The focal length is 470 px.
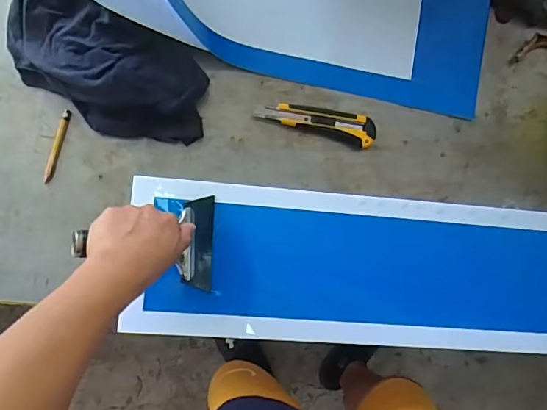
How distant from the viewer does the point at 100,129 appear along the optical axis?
607 mm

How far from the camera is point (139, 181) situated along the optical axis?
61.1 cm

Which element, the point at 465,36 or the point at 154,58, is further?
the point at 465,36

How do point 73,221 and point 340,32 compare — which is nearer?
point 73,221

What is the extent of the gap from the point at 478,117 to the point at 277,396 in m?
0.492

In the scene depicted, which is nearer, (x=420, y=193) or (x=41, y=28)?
(x=41, y=28)

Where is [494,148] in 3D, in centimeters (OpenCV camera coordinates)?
(31.7, -8.1, 67.4)

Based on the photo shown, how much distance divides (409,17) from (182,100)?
35.2cm

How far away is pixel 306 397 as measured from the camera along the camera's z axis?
133.9 cm

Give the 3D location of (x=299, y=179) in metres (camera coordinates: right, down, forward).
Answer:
(0.036, -0.035, 0.640)

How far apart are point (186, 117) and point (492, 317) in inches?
23.59

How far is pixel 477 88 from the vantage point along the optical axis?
0.683 m

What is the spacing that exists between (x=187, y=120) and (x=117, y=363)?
2.963 ft

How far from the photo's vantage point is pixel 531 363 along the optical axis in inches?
56.47

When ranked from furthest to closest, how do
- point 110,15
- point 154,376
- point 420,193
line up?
point 154,376
point 420,193
point 110,15

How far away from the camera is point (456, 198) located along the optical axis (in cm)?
67.0

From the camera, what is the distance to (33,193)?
0.596m

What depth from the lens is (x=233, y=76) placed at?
63.6cm

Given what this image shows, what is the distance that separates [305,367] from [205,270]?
86.0 centimetres

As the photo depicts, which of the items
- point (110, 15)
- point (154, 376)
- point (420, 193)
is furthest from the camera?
point (154, 376)

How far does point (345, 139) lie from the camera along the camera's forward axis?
651 mm

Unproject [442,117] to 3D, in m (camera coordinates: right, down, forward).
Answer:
(0.243, -0.125, 0.673)

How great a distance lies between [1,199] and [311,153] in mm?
402
